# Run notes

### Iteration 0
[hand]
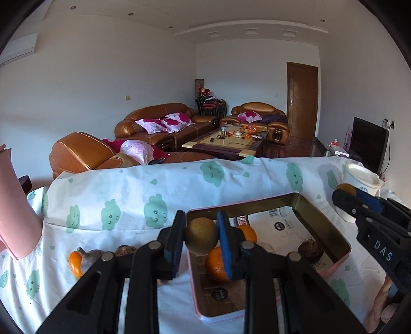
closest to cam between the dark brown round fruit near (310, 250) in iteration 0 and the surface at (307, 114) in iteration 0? dark brown round fruit near (310, 250) in iteration 0

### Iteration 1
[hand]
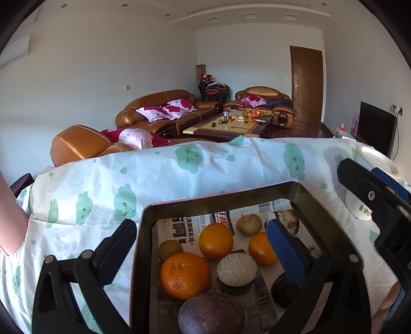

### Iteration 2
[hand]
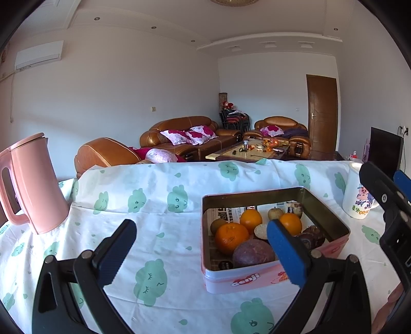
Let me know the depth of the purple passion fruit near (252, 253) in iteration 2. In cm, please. 13.8
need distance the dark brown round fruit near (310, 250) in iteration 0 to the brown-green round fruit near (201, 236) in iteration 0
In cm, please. 16.6
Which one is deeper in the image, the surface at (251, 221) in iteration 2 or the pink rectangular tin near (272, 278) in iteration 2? surface at (251, 221) in iteration 2
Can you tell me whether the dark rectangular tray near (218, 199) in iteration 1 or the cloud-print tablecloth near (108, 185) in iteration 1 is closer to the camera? dark rectangular tray
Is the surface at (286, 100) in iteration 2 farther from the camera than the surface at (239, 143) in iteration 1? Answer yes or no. yes
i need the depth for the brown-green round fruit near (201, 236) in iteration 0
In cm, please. 10.1
